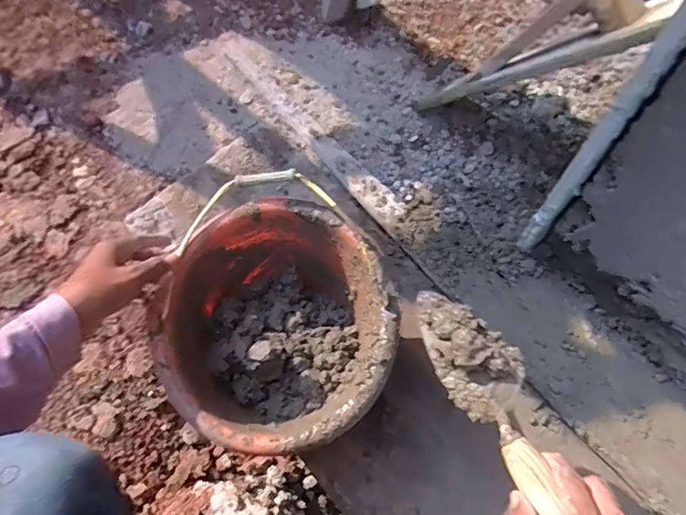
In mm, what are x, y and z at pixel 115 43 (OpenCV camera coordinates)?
(-455, -427, 992)

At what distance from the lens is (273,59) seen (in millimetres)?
963

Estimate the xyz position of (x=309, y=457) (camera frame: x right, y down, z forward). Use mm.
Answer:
(-48, 292, 721)

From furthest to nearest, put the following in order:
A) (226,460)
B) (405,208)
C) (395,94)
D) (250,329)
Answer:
1. (395,94)
2. (405,208)
3. (226,460)
4. (250,329)

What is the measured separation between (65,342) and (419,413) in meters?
0.468

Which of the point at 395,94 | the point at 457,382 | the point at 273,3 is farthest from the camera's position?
the point at 273,3

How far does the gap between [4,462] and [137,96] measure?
79.3cm

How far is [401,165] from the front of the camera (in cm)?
90.1

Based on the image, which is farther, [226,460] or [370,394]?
[226,460]

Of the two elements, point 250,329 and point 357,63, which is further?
point 357,63

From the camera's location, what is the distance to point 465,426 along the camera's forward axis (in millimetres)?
693

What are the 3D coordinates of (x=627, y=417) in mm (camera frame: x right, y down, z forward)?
(385, 217, 669)

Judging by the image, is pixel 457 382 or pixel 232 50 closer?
pixel 457 382

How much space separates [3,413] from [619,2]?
722mm

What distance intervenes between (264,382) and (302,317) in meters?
0.100

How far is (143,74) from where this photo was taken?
3.172ft

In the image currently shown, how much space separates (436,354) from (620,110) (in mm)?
301

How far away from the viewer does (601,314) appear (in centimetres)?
76.5

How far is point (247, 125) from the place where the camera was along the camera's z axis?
0.891 meters

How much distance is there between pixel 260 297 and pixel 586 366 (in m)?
0.474

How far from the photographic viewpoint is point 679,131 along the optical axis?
1.541ft

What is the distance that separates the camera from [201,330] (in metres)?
0.669

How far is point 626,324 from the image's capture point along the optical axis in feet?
2.493
